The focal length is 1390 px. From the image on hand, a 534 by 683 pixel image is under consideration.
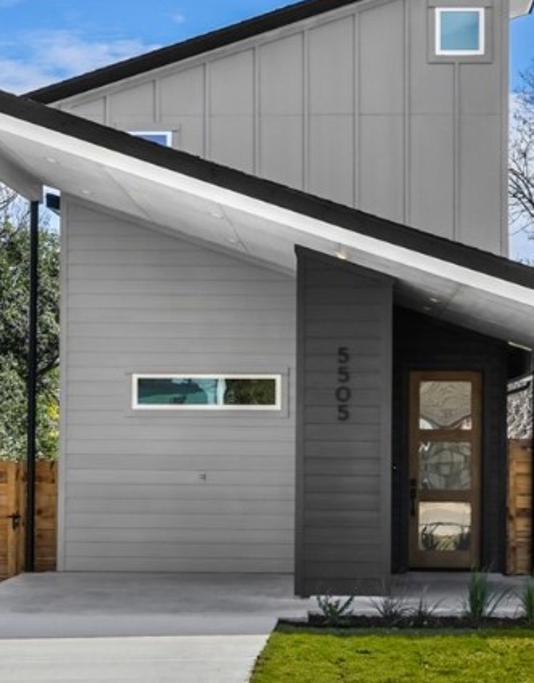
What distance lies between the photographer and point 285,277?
13589mm

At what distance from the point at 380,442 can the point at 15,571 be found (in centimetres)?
424

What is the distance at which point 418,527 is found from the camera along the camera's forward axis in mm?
13750

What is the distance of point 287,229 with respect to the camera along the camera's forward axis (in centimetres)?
1052

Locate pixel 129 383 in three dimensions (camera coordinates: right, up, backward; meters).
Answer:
(-1.34, -0.41, -13.67)

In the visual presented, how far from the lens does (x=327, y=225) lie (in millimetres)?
9865

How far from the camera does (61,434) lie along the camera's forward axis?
13636mm

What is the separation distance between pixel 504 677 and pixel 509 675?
0.06m

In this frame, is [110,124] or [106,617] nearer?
[106,617]

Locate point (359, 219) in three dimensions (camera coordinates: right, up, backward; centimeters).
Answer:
(65, 86, -978)

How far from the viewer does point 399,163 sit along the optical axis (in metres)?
13.2

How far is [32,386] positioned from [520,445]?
194 inches

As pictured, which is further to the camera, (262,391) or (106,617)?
(262,391)

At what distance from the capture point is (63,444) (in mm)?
13677

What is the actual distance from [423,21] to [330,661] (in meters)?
6.92

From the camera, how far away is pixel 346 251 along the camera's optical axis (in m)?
10.7

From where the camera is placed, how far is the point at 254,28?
1313 centimetres

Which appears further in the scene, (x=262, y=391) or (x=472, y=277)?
(x=262, y=391)

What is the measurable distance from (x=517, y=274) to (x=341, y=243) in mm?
1286

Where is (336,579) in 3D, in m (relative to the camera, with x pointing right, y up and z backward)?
(0.56, -1.92, -11.26)

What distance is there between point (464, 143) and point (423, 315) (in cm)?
175
